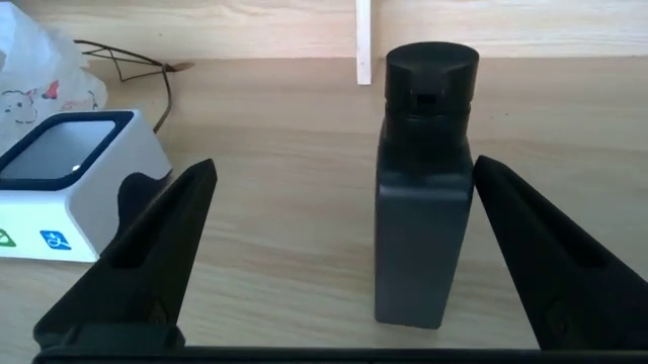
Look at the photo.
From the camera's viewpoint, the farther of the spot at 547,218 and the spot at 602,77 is the spot at 602,77.
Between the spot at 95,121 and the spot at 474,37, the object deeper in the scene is the spot at 474,37.
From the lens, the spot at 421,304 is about 17 centimeters away.
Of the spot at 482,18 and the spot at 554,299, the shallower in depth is the spot at 554,299.
